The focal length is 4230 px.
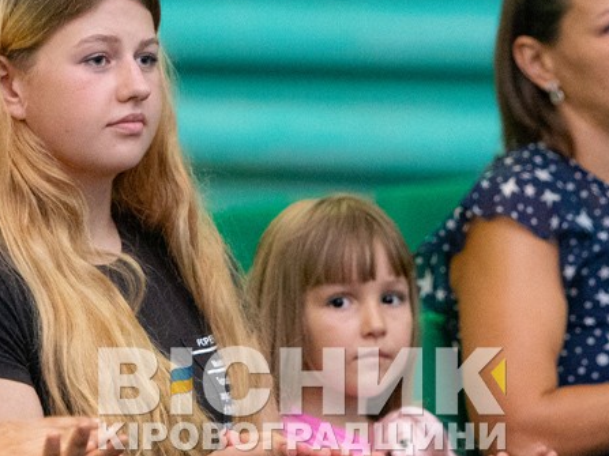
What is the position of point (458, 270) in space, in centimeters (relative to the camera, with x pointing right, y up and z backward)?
(24, -7, -670)

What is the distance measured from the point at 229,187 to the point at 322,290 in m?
4.45

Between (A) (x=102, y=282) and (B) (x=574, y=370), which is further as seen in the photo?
(B) (x=574, y=370)

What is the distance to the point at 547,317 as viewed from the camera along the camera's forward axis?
6.44 metres

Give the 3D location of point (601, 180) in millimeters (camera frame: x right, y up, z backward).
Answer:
(470, 75, -6691)

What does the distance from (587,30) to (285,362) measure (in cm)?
86

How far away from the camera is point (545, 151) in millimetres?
6726

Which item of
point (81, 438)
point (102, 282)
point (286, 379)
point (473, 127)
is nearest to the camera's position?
point (81, 438)

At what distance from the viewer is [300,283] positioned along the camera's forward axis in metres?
6.30

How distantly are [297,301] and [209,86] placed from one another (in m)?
4.43

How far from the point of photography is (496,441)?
21.4ft

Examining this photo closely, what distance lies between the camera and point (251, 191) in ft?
35.1

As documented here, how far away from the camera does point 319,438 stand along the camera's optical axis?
5.86m

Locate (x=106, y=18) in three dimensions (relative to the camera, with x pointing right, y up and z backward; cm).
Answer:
(-24, 26, -522)

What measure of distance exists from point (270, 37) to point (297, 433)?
16.1 feet

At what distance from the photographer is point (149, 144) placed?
539 cm

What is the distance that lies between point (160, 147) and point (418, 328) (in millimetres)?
974

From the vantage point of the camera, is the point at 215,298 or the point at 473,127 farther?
the point at 473,127

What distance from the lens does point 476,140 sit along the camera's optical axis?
10.1 metres

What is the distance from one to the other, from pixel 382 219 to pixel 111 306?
4.25 ft

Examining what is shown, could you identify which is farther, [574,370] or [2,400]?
[574,370]

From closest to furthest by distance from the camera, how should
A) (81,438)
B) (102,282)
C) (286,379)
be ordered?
(81,438) < (102,282) < (286,379)

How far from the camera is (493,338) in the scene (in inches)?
253
